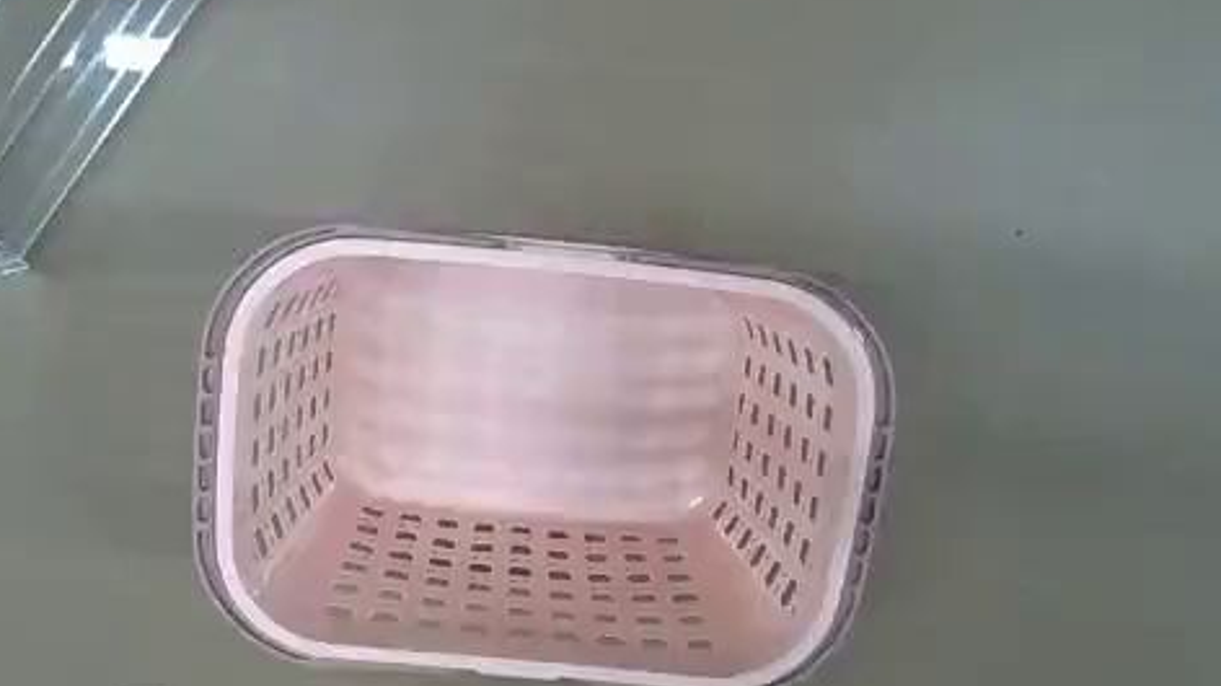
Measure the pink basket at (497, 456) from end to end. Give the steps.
Physical span ~ 29.7 cm
Edge pixels: (199, 432), (880, 490)
Span in the image = sqrt((880 - 199)**2 + (490 - 432)**2) = 683 px
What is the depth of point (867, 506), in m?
0.443
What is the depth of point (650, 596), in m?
0.540
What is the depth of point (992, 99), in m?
0.578
